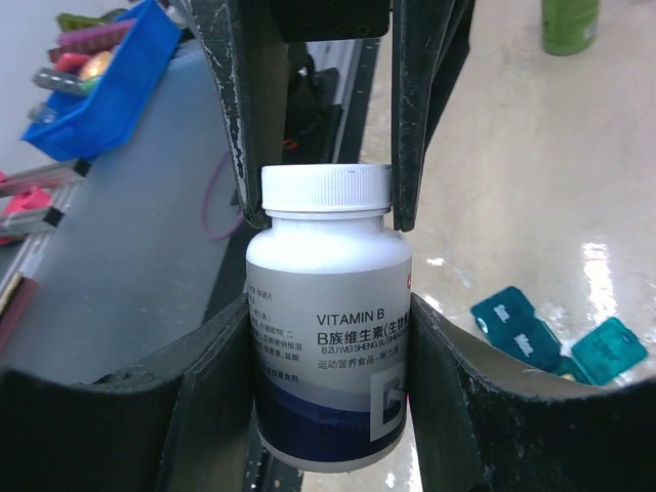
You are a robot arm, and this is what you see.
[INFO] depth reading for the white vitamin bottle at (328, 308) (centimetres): 10.2
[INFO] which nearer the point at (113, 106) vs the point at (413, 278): point at (413, 278)
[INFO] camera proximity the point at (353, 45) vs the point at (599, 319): point at (599, 319)
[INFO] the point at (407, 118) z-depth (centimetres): 10.3
